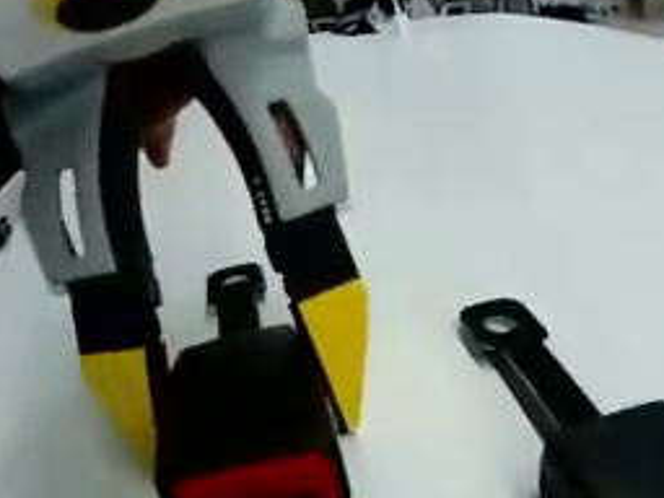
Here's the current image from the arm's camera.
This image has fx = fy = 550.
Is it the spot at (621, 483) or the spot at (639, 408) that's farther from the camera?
spot at (639, 408)

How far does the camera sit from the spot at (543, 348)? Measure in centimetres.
17.8

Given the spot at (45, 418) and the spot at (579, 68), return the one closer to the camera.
spot at (45, 418)

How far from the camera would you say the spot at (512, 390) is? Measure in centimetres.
17.1

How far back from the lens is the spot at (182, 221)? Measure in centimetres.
34.7

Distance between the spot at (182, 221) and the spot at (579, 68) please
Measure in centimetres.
59.1

